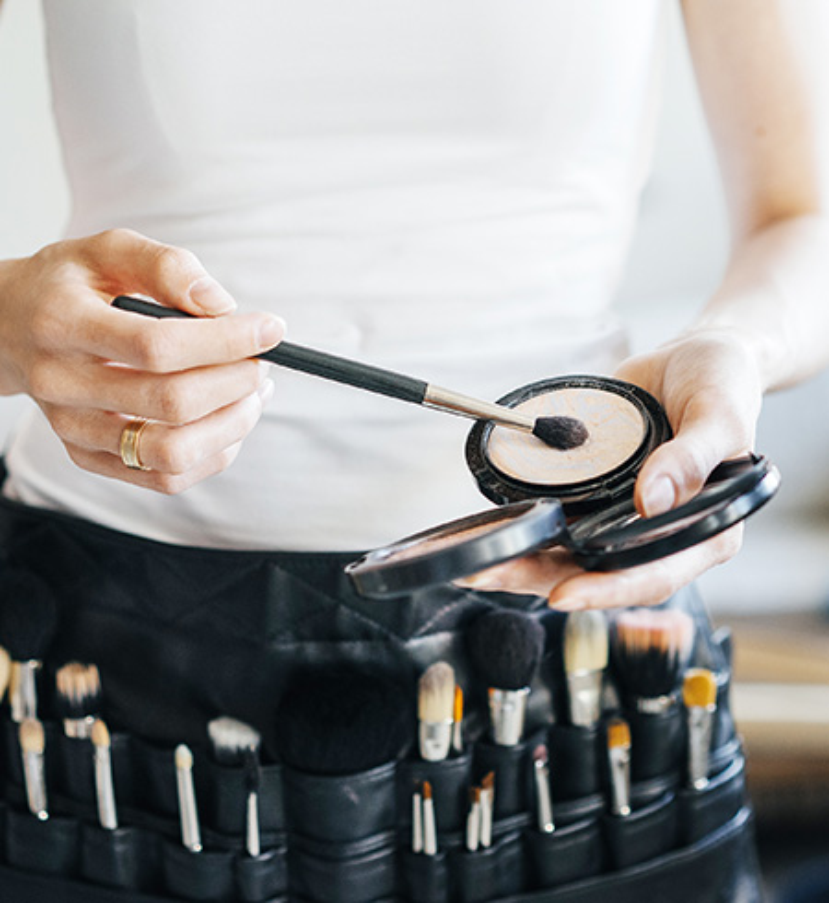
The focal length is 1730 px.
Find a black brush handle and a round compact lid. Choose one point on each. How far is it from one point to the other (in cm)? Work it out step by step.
Black brush handle: pixel (312, 362), depth ≈ 58.4 cm
Round compact lid: pixel (457, 548), depth ≈ 53.0 cm
Gap across the image ≈ 7.7 cm
Depth gap = 58.4 - 53.0 = 5.4 cm
Total distance = √(gap across the image² + depth gap²) = √(7.7² + 5.4²) = 9.4 cm
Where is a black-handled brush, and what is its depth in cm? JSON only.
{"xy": [396, 384], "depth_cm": 59.8}
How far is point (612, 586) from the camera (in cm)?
56.0
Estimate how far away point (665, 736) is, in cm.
69.4
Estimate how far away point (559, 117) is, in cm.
69.6
